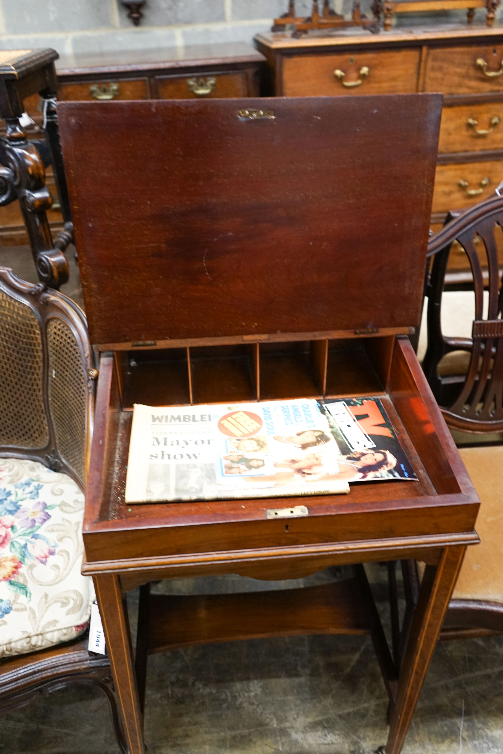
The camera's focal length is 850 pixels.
Query: Let me know the depth of the hinged desk lid. Give it in m.
Result: That's 1.24 m.
Query: Which is farther from the spot the photo was taken from, pixel x=373, y=298 or the lower shelf of desk?
Result: It's the lower shelf of desk.
Query: Pixel x=391, y=229 and pixel x=184, y=72: how much farther off is the second one, in m?
Result: Depth difference is 0.84 m.
Query: Depth of pixel x=252, y=415 from the viewer, in m?
Result: It's about 1.34 m away.
Query: dist the paper price tag at x=96, y=631 to the lower shelf of desk at x=256, y=614, in m?
Result: Looks like 0.34 m.
Query: How far does the paper price tag lie from the point of view of this shot, in m?
Result: Roughly 1.32 m from the viewpoint.
